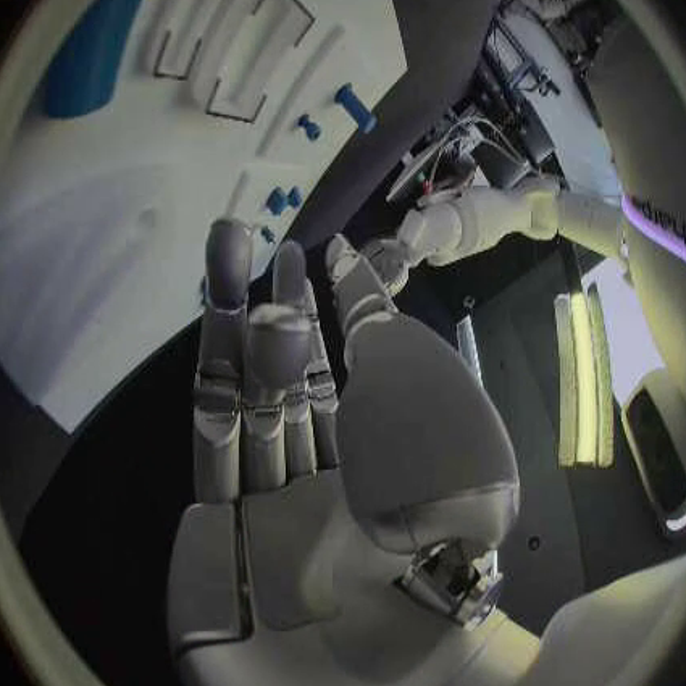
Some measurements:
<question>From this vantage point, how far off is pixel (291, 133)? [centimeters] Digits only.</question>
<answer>16.7</answer>
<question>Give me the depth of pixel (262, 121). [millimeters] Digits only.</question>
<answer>132</answer>
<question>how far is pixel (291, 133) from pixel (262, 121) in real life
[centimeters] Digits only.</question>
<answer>4.3</answer>
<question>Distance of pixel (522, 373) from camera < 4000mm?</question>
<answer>yes</answer>
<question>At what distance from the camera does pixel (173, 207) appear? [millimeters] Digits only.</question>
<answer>122</answer>
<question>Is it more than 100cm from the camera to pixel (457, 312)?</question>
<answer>yes</answer>
